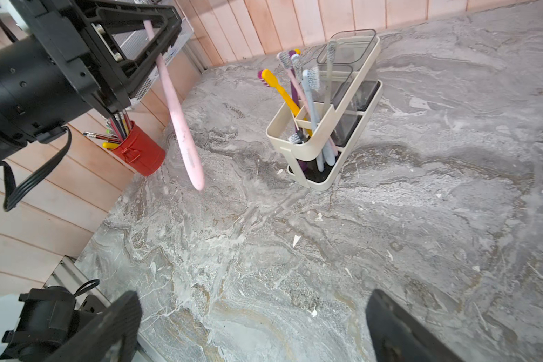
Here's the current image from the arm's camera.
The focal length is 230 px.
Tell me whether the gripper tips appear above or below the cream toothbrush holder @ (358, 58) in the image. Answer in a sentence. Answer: The gripper tips appear below the cream toothbrush holder @ (358, 58) in the image.
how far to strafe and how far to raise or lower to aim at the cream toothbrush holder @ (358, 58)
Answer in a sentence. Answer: For a straight-on approach to the cream toothbrush holder @ (358, 58), shift the end effector 6.4 inches right and 2.8 inches up.
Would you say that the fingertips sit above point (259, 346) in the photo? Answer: Yes.
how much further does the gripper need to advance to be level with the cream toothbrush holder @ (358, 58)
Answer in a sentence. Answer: In the pointing direction, the distance still to close between the jaws and the cream toothbrush holder @ (358, 58) is 13.7 inches.
